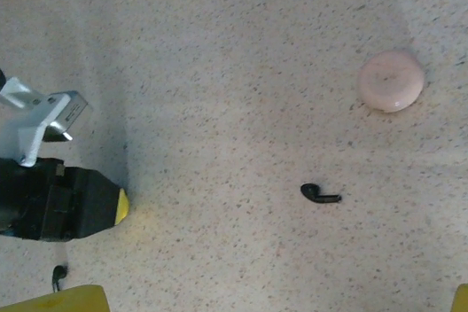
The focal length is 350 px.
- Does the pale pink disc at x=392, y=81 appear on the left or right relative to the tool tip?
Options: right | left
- right
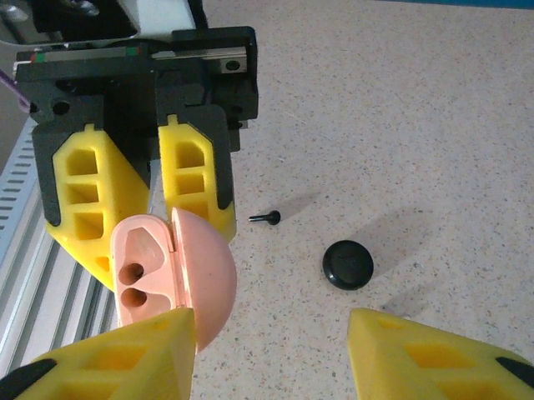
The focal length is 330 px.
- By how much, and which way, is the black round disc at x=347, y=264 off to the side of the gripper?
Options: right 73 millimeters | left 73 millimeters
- right 73 millimeters
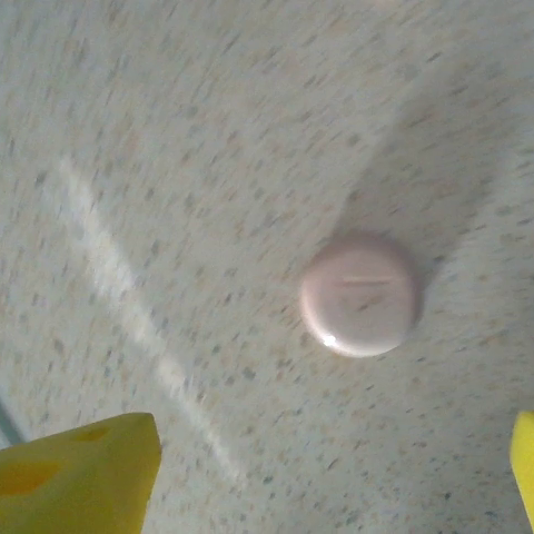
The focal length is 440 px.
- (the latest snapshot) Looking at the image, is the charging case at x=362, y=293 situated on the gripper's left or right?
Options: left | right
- right
